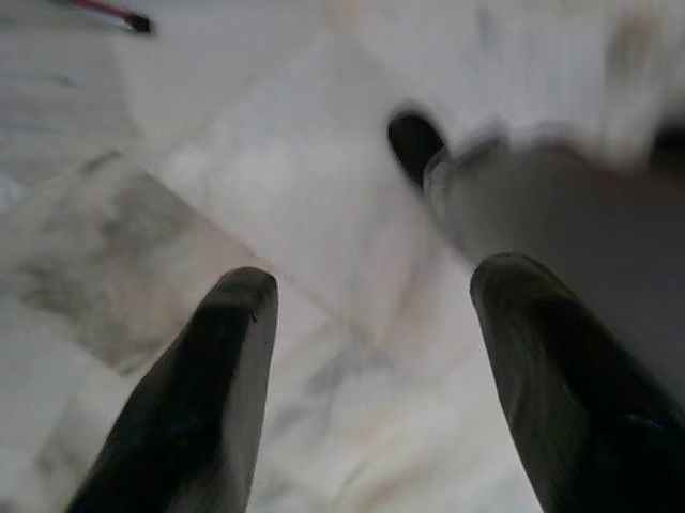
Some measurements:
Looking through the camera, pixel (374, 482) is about 28.2 in away.
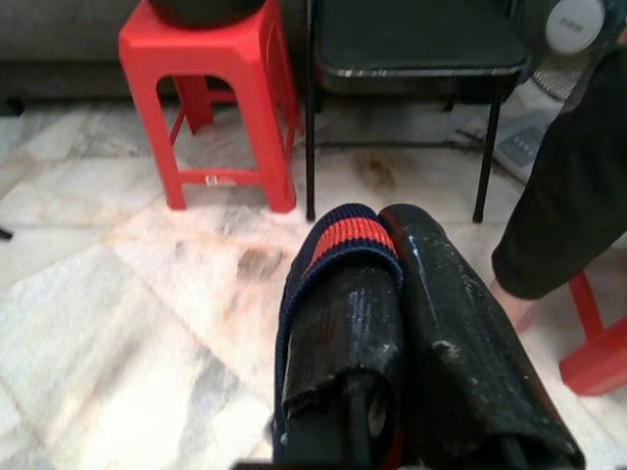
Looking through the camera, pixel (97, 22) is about 38.2 in away.
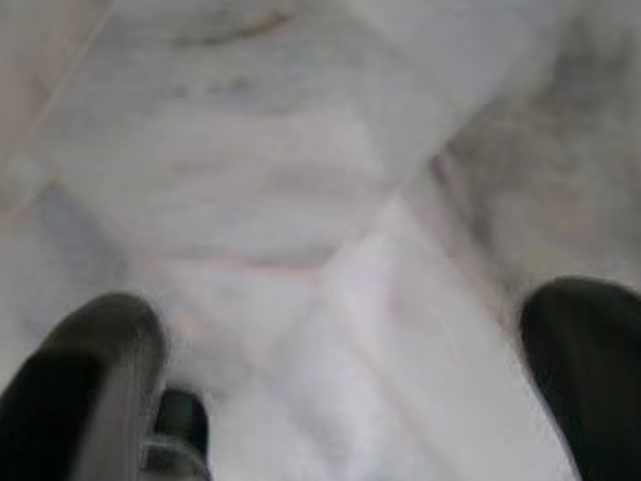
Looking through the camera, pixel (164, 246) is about 24.1 in away.
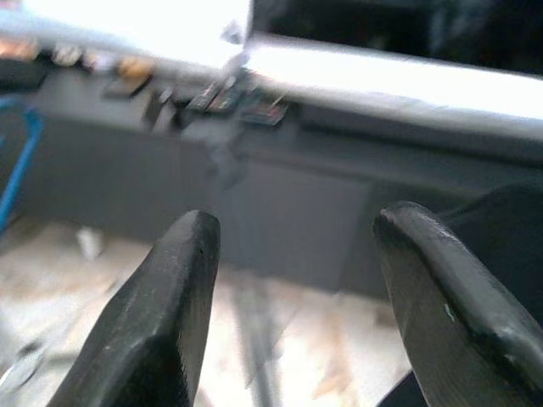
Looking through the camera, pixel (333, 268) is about 30.1 in away.
